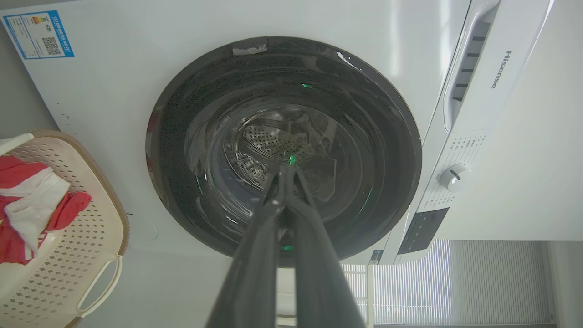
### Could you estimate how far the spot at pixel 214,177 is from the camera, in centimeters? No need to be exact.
47 centimeters

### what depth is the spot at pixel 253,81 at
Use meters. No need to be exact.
0.34 meters

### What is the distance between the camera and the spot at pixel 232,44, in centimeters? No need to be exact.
31 centimeters

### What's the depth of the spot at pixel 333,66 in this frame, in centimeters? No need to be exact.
31 centimeters

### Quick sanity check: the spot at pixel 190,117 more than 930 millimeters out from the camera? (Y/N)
N

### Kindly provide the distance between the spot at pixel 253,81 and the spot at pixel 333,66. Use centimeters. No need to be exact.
12 centimeters

